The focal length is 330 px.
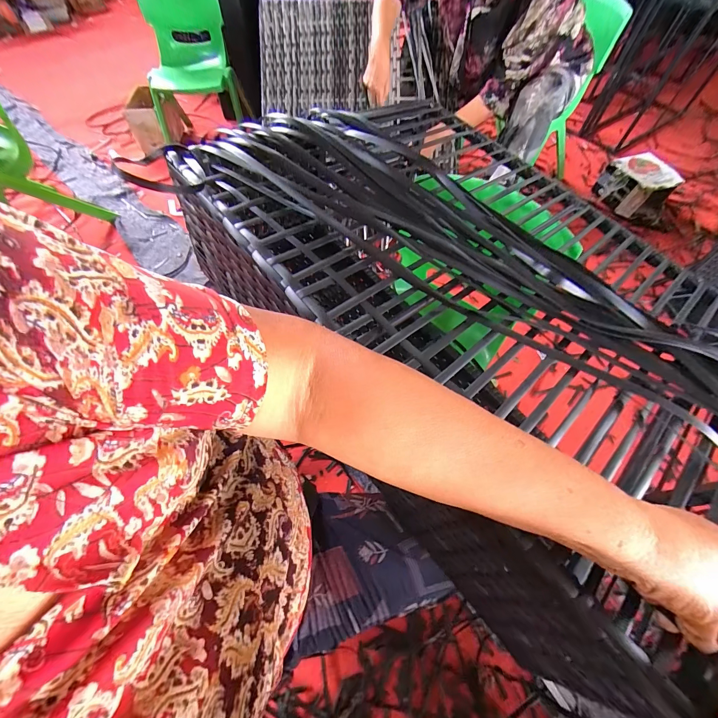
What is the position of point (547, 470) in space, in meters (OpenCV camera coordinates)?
(0.112, 0.066, 0.195)

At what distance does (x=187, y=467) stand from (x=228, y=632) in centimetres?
10.6

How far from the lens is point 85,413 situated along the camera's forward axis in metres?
0.143

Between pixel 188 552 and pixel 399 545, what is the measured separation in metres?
0.264

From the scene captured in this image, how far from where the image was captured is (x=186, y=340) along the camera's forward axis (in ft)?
0.515

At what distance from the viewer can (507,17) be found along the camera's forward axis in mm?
822

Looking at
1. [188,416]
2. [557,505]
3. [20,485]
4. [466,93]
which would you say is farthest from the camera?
[466,93]

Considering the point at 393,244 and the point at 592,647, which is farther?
the point at 393,244

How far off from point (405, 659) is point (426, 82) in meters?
1.572

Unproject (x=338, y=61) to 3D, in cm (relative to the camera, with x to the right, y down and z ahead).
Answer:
(-6.5, -95.8, 105.6)

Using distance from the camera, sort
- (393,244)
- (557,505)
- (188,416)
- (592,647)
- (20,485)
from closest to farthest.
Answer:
(20,485)
(188,416)
(557,505)
(592,647)
(393,244)

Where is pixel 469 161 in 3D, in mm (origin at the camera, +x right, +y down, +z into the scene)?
(185, -331, 549)

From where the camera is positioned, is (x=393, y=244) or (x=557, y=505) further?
(x=393, y=244)

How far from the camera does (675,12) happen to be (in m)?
1.463

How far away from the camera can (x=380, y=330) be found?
321 millimetres

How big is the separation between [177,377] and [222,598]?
162mm

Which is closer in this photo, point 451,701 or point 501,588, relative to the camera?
point 501,588

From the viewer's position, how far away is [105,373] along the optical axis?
0.452 feet

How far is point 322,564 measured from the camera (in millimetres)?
389

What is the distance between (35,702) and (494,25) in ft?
4.317

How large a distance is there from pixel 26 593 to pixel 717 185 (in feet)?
7.354

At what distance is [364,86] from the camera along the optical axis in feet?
3.353

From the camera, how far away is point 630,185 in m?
1.238
